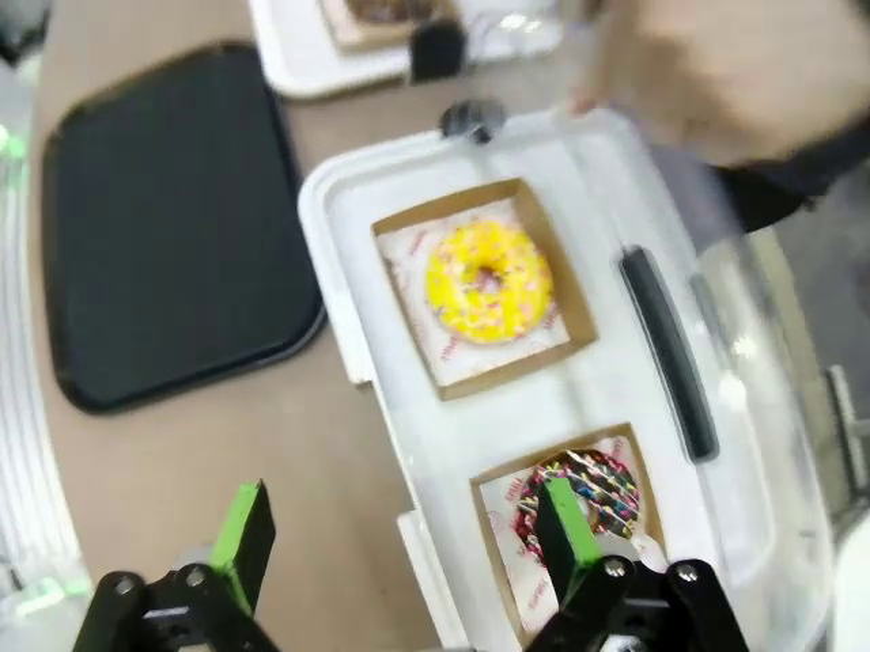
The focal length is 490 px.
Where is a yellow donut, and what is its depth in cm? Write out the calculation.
Location: (496, 311)
Opposite edges: (452, 233), (524, 334)
Span in pixels = √((524 − 452)² + (334 − 233)²) = 124 px
Real span ≈ 9.0 cm
Distance = focal length × real span ÷ span in pixels = 490 × 9.0 ÷ 124 = 35.6 cm
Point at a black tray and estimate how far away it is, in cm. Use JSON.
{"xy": [182, 284], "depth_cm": 37.2}
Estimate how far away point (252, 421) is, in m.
0.36
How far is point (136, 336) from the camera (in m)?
0.36
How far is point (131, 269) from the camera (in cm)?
37.1
